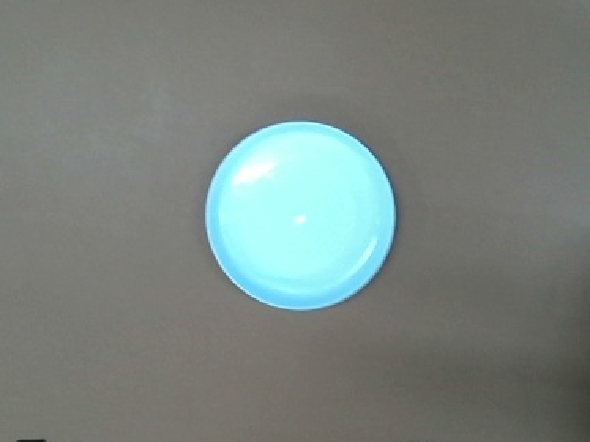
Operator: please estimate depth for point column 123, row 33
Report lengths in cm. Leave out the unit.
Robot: 62.5
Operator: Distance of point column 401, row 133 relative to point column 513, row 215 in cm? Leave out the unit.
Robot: 13.7
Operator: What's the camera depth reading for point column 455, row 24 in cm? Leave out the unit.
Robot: 61.1
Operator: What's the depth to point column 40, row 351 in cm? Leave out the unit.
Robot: 63.7
